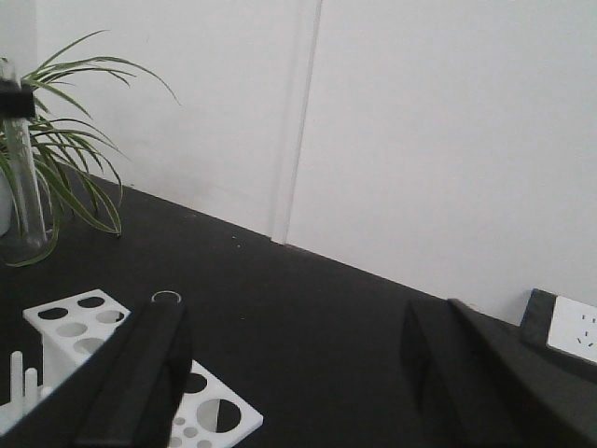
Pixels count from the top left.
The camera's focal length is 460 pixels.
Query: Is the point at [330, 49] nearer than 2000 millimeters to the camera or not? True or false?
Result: True
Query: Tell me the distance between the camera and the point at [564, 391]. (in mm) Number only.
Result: 72
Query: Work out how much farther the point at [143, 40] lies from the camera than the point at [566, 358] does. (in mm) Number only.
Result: 357
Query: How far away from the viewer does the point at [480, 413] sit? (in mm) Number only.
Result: 75
